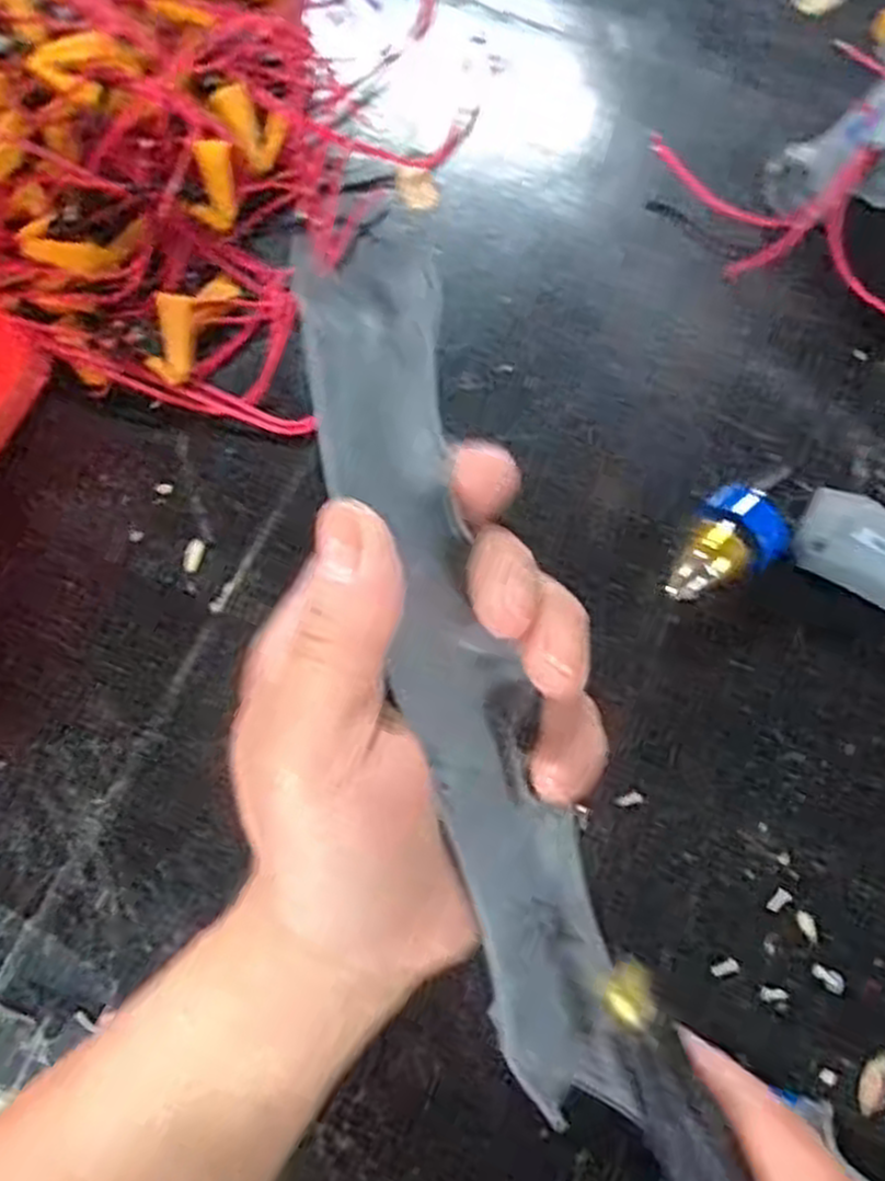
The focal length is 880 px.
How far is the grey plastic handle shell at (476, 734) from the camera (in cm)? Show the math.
Edge pixels: (347, 263), (566, 1127)
Real span ≈ 22.9 cm
Apparent span = √((566 - 347)² + (1127 - 263)²) = 891 px
Distance from the camera = focal length · real span / apparent span = 880 · 22.9 / 891 = 22.6 cm
